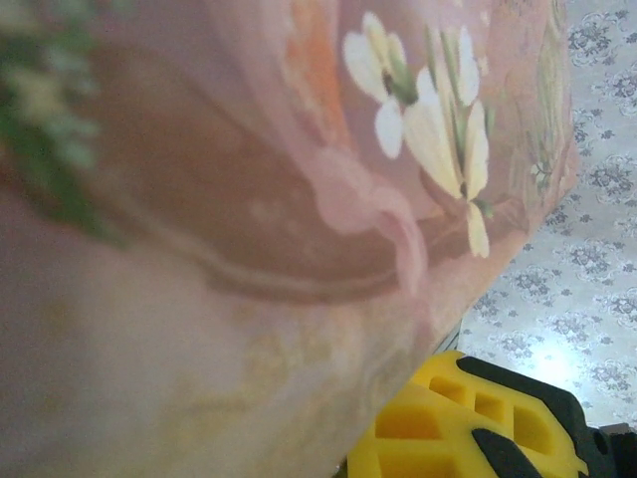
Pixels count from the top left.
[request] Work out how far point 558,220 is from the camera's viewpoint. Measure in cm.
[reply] Roughly 57.2 cm.
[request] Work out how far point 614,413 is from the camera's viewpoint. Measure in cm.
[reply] Roughly 58.8 cm.
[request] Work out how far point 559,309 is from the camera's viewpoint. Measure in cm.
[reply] Roughly 59.8 cm.
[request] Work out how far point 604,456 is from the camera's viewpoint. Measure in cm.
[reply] Roughly 10.9 cm.
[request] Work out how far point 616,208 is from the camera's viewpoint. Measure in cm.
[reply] Roughly 52.9 cm.
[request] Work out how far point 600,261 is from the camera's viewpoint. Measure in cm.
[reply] Roughly 55.3 cm.
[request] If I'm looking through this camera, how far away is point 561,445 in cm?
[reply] Roughly 9.3 cm.
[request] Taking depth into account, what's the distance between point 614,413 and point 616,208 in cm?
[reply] Roughly 31.6 cm.
